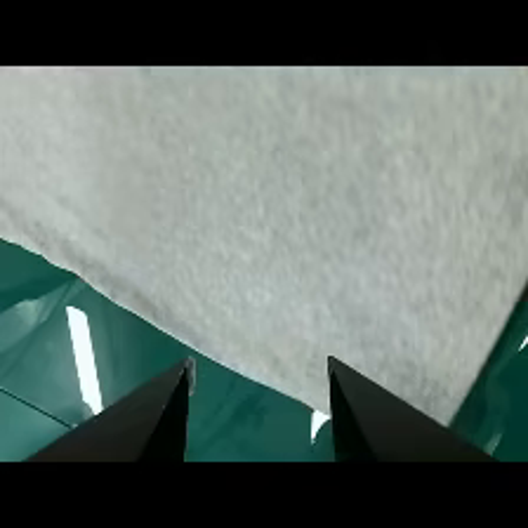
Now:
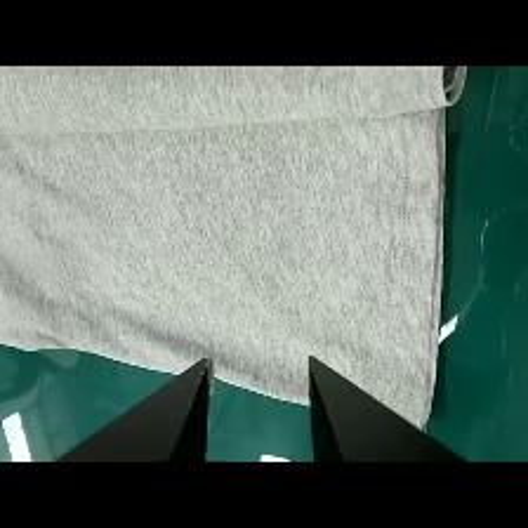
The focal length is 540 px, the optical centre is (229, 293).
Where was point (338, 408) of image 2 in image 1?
on the gripper
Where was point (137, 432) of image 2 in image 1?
on the gripper
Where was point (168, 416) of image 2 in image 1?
on the gripper
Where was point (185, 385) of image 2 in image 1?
on the gripper
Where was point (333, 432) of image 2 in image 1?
on the gripper
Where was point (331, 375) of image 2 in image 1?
on the gripper
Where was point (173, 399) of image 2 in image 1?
on the gripper
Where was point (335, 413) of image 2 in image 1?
on the gripper
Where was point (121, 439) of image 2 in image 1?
on the gripper
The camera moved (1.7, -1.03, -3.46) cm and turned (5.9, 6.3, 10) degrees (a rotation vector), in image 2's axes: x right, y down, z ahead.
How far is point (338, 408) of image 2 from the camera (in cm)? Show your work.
In image 1: it moves with the camera, so can't triangulate
Depth ≈ 12.9 cm
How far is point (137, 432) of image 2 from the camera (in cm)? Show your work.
In image 1: it moves with the camera, so can't triangulate
Depth ≈ 11.6 cm
